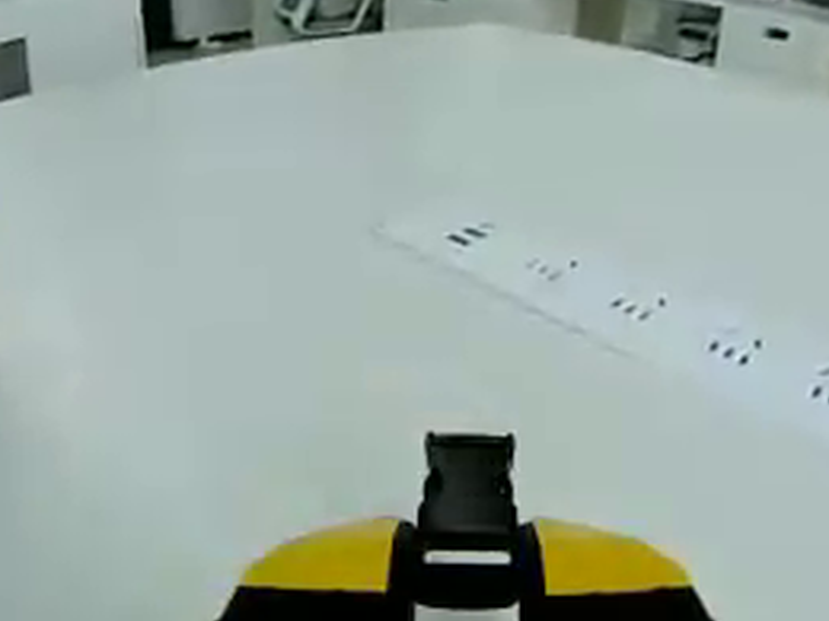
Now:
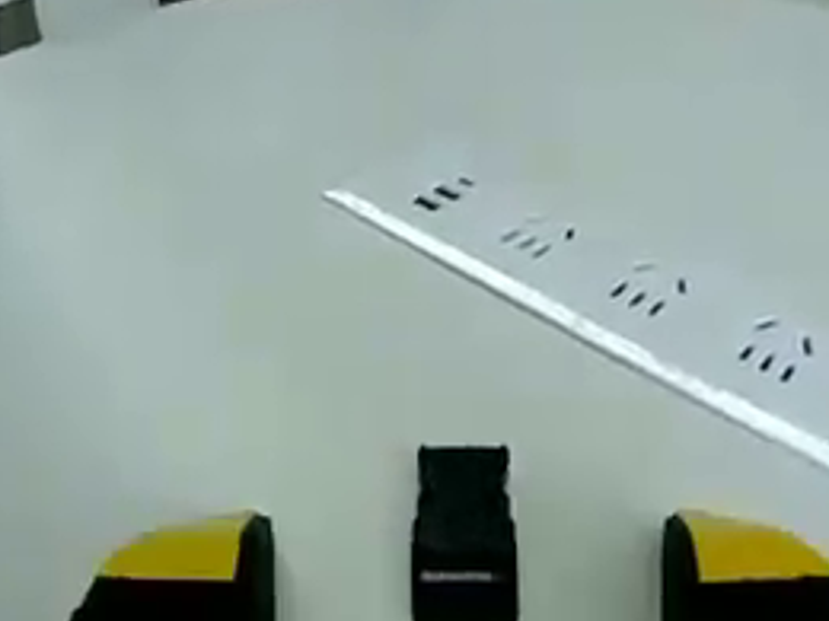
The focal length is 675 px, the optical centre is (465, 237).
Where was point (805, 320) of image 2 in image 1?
[759, 325]
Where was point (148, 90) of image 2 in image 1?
[186, 135]
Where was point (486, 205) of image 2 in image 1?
[507, 243]
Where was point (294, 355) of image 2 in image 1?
[367, 342]
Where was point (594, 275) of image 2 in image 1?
[596, 293]
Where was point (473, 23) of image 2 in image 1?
[472, 93]
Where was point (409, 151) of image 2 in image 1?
[430, 196]
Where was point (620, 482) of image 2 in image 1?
[627, 428]
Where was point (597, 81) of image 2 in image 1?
[585, 147]
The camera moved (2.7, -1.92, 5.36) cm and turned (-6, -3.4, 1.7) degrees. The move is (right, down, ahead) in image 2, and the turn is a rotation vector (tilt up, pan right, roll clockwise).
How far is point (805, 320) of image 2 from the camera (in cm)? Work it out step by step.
Same point in image 1: (759, 325)
Lens distortion: too large to triangulate
Estimated depth: about 18.5 cm
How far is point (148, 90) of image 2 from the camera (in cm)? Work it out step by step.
Same point in image 1: (186, 135)
Lens distortion: too large to triangulate
Estimated depth: about 36.6 cm
